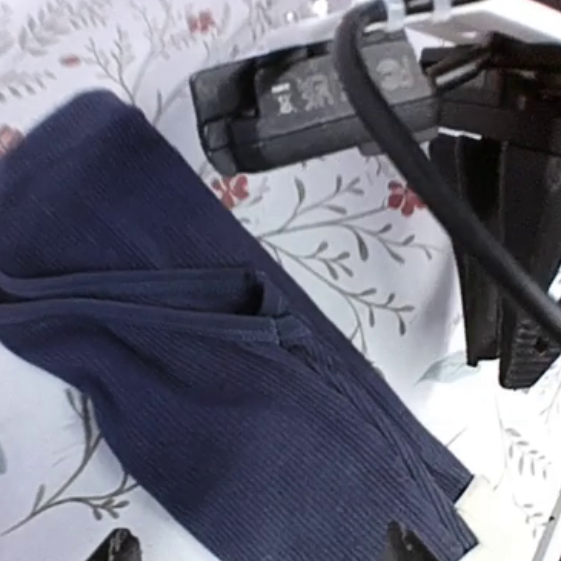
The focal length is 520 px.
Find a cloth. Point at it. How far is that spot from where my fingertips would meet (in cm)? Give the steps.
Where the fingertips would meet: pixel (263, 554), depth ≈ 9.4 cm
Cloth: pixel (114, 274), depth ≈ 17.1 cm
Forward = object depth - fingertip depth = 17.1 - 9.4 = 7.7 cm
Right of the fingertips ≈ -5.0 cm
Down from the fingertips ≈ -5.7 cm
Total distance = √(forward² + right² + down²) = √(7.7² + (-5.0)² + (-5.7)²) = 10.8 cm
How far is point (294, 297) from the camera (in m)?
0.186
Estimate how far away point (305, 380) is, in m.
0.162
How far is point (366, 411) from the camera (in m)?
0.161
